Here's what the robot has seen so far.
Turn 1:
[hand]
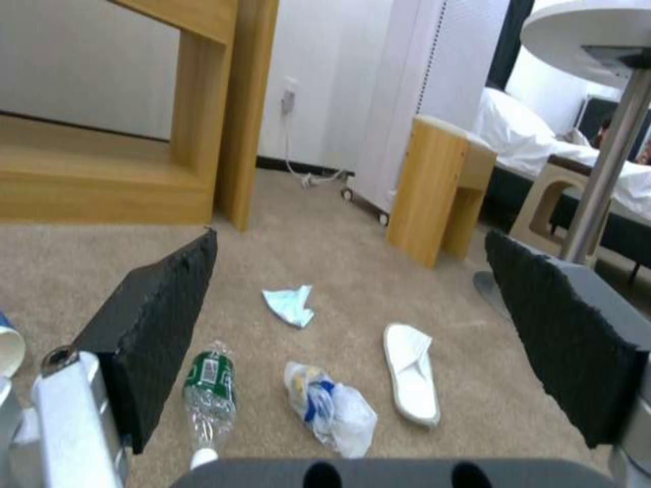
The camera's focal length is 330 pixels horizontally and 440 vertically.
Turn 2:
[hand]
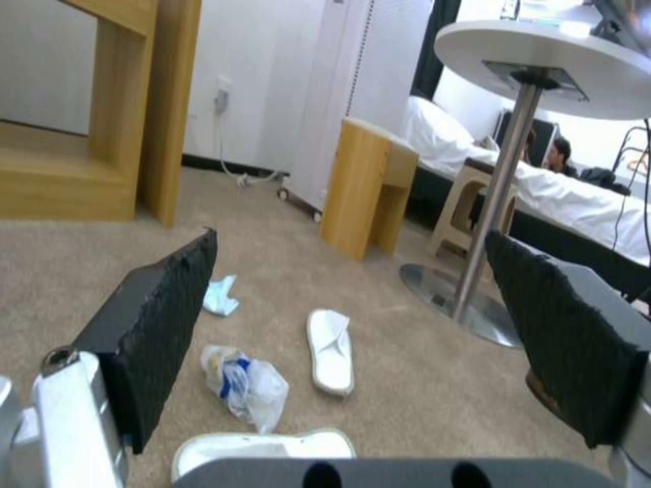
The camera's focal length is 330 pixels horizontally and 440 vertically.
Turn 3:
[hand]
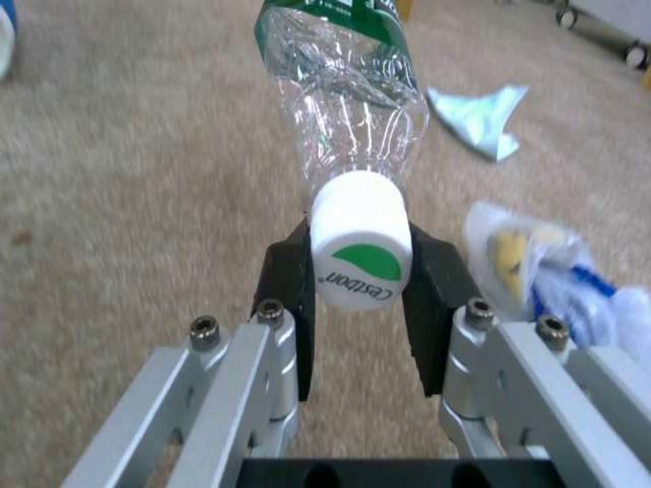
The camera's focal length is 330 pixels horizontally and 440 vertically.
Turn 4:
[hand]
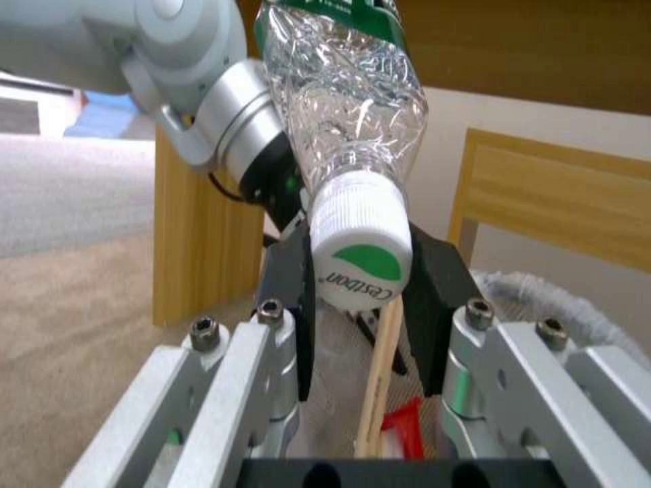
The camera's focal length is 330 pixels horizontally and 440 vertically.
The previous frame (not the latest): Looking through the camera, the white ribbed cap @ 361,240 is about 100 millimetres away.
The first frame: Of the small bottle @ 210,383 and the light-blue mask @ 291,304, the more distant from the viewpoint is the light-blue mask.
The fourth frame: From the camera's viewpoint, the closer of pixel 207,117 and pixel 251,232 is pixel 207,117.
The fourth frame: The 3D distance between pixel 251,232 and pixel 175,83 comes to 831 millimetres.
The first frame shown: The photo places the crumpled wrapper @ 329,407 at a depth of 510 millimetres.
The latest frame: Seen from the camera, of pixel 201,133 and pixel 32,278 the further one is pixel 32,278.
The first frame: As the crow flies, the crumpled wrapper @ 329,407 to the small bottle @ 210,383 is 180 millimetres.
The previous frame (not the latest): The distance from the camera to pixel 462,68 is 581 millimetres.
